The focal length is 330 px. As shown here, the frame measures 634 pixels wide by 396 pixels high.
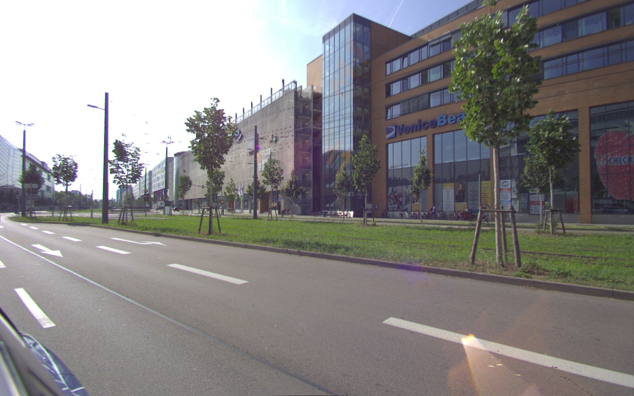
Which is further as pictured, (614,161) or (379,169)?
(614,161)

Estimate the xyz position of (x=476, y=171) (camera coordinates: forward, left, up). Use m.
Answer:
(37.23, -18.54, 2.77)

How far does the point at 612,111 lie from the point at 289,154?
45870mm

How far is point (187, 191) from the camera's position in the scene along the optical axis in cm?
4812

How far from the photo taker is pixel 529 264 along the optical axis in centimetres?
825

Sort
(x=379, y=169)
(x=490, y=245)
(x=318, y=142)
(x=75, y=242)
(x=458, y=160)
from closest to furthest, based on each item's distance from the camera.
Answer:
(x=490, y=245)
(x=75, y=242)
(x=379, y=169)
(x=458, y=160)
(x=318, y=142)

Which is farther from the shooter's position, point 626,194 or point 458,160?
point 458,160

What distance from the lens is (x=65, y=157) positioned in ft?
98.4

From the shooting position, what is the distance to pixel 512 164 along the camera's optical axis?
34.5 meters

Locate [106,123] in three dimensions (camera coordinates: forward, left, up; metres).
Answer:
(24.64, 15.40, 5.32)

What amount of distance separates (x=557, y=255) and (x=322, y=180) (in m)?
51.0

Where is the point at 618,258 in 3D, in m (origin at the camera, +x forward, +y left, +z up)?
(9.78, -9.10, -1.77)

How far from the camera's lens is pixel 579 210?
100.0 ft

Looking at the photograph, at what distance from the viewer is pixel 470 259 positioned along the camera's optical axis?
8.60 meters

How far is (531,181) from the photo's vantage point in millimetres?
26602

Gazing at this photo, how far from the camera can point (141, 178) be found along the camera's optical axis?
918 inches

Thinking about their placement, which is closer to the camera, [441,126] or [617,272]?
[617,272]

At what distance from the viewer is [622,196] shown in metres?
28.4

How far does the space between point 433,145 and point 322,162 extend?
2370 cm

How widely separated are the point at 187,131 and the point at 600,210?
34.8m

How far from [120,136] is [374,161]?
58.2 ft

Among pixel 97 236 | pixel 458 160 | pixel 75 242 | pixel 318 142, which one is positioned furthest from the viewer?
pixel 318 142

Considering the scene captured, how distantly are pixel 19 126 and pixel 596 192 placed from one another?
6652 cm
